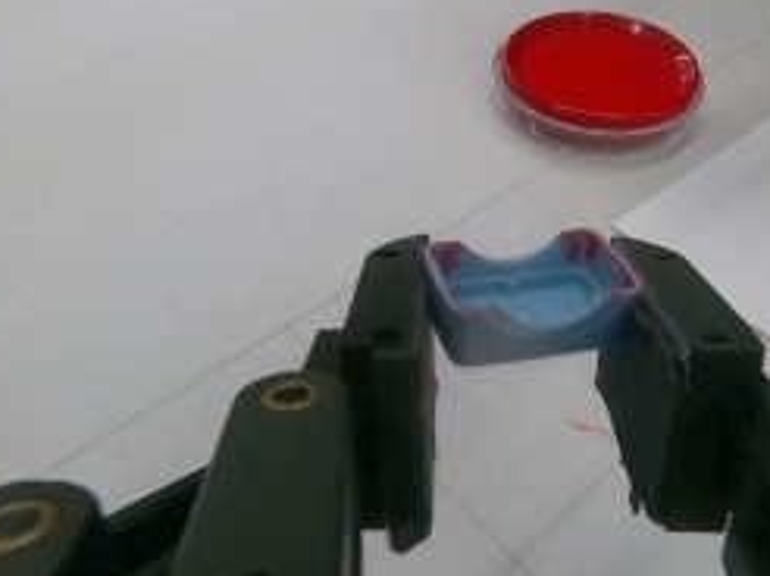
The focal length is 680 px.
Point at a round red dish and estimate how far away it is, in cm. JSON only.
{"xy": [599, 70], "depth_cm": 25.8}
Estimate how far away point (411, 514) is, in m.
0.086
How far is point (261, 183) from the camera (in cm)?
23.0
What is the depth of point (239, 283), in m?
0.203
